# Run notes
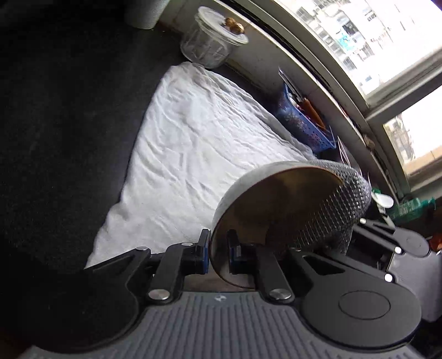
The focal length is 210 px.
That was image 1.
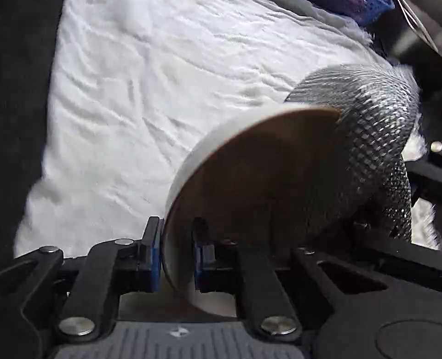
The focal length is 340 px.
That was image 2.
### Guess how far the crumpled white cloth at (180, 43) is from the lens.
The crumpled white cloth at (180, 43) lies at roughly 0.24m from the camera.

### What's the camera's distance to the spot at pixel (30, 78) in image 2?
The camera's distance to the spot at pixel (30, 78) in image 2 comes out to 0.18m.

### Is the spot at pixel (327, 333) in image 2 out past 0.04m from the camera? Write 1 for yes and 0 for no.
1

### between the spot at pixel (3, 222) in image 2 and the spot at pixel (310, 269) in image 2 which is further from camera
Seen from the camera, of the spot at pixel (3, 222) in image 2 and the spot at pixel (310, 269) in image 2 the further one is the spot at pixel (3, 222) in image 2.

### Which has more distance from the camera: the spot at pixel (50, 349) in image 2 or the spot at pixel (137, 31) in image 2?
Ranking the spot at pixel (137, 31) in image 2 and the spot at pixel (50, 349) in image 2 by depth, the farther comes out as the spot at pixel (137, 31) in image 2.

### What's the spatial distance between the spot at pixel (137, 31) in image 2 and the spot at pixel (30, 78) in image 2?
The estimated distance from the spot at pixel (30, 78) in image 2 to the spot at pixel (137, 31) in image 2 is 0.09m.

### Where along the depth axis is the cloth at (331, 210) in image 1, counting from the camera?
Relative to the camera, the cloth at (331, 210) in image 1 sits at a depth of 0.12m.

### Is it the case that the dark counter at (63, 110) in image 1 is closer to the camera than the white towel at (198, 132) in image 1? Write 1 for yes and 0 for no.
1

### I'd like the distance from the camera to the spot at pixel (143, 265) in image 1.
Relative to the camera, the spot at pixel (143, 265) in image 1 sits at a depth of 0.08m.

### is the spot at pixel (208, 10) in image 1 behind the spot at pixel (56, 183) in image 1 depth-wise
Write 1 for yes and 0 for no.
1

